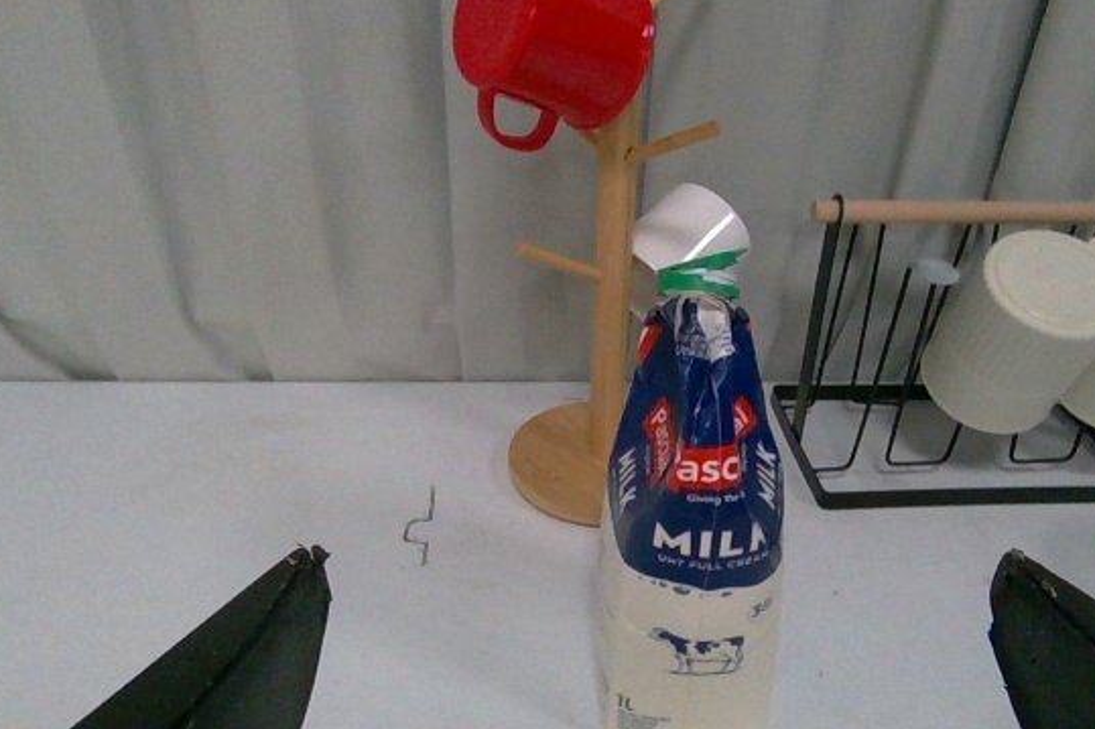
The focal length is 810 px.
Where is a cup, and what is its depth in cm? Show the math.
Pixel: (555, 33)
Endpoints: (454, 21), (638, 85)
Apparent span = √((638 - 454)² + (85 - 21)²) = 195 px
True span ≈ 9.0 cm
Depth = focal length × true span / apparent span = 810 × 9.0 / 195 = 37.4 cm
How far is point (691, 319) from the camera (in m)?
0.287
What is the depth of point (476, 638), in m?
0.418
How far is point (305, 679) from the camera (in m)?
0.094
